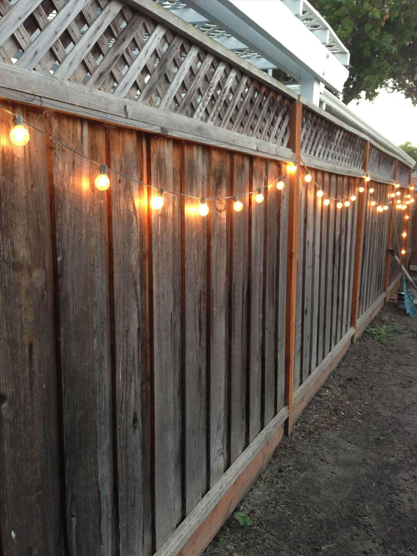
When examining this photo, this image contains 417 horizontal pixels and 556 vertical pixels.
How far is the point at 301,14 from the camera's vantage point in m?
4.14

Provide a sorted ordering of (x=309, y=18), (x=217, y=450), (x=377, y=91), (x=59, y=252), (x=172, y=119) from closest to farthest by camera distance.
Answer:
1. (x=59, y=252)
2. (x=172, y=119)
3. (x=217, y=450)
4. (x=309, y=18)
5. (x=377, y=91)

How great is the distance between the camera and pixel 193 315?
96.6 inches

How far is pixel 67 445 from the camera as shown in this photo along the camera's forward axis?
1.66m

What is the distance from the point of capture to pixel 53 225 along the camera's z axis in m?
1.55

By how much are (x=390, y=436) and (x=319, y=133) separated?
2905mm

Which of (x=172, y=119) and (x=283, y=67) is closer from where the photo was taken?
(x=172, y=119)

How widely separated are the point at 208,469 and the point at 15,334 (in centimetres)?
169

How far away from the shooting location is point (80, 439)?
5.60 feet

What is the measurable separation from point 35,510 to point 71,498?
17 centimetres

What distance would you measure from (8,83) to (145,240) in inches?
33.8

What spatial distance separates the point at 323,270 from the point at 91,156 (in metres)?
3.69

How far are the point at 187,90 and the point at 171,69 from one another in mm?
156

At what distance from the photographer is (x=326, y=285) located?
17.0ft

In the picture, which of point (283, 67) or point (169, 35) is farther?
point (283, 67)

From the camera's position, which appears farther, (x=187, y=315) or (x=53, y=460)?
(x=187, y=315)

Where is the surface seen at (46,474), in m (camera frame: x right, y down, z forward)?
(-0.54, 0.66, 1.57)

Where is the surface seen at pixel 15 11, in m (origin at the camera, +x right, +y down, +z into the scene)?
(-0.54, -0.75, 1.31)

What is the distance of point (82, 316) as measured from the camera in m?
1.69

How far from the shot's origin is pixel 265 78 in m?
3.01

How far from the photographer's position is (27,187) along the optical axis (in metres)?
1.43

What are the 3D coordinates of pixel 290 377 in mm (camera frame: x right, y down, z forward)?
(697, 843, 3957)

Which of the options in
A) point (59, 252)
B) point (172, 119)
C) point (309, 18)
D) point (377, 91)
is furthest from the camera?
point (377, 91)
